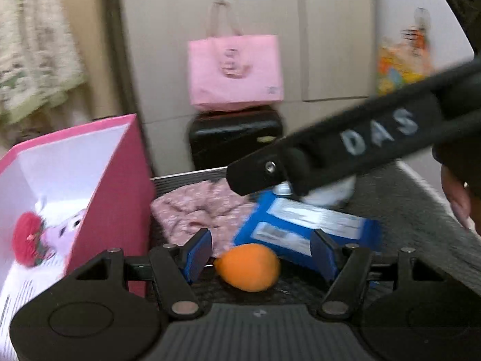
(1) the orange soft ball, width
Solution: 0.044 m.
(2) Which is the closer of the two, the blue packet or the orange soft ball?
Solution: The orange soft ball.
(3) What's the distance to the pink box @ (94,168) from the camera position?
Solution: 0.280 m.
